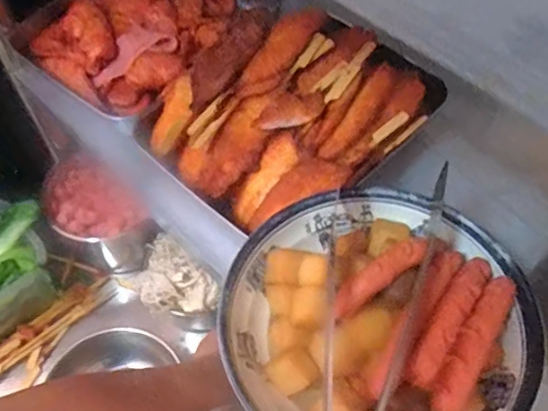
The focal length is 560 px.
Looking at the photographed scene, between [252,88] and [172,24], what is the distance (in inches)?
5.88

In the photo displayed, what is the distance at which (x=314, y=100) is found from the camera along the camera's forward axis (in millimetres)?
497

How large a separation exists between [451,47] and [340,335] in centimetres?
26.2

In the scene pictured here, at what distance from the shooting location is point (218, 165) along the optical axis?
1.598ft

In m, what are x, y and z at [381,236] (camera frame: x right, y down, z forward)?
(0.081, 0.024, 0.418)

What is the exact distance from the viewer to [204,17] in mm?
633

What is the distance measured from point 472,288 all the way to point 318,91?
220 mm

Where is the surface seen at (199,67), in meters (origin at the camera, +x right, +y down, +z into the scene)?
(-0.069, -0.126, 0.522)

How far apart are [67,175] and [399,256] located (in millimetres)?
520

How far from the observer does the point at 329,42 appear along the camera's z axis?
20.52 inches

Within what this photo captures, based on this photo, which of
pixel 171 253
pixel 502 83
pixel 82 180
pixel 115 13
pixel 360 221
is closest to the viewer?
pixel 502 83

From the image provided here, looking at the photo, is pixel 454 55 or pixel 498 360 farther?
pixel 498 360

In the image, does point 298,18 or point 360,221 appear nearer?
point 360,221

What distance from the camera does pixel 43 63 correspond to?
1.876 ft

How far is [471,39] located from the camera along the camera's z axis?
15.2 cm

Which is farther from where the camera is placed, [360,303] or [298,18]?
[298,18]

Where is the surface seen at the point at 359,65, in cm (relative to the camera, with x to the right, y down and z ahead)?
(7.4, -12.1, 49.9)

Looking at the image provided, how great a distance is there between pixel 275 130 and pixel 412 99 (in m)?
0.123

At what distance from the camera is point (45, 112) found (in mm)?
706

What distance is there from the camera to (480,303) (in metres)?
0.369

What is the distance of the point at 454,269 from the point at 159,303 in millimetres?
365

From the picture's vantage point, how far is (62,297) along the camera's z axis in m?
0.708

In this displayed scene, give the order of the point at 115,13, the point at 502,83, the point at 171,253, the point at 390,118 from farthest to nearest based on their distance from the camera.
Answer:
1. the point at 171,253
2. the point at 115,13
3. the point at 390,118
4. the point at 502,83
